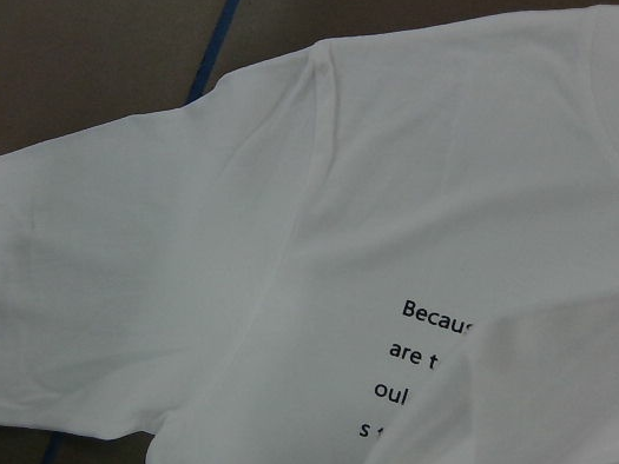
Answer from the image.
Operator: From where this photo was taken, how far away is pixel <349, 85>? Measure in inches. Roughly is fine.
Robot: 13 inches
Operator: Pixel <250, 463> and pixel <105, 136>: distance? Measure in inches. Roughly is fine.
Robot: 9 inches
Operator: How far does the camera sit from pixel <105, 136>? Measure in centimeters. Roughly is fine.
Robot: 38 centimeters
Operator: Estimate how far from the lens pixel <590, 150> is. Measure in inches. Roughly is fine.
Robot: 12 inches
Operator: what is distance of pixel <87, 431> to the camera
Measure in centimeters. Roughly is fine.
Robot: 33 centimeters
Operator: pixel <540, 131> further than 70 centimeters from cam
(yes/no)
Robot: No
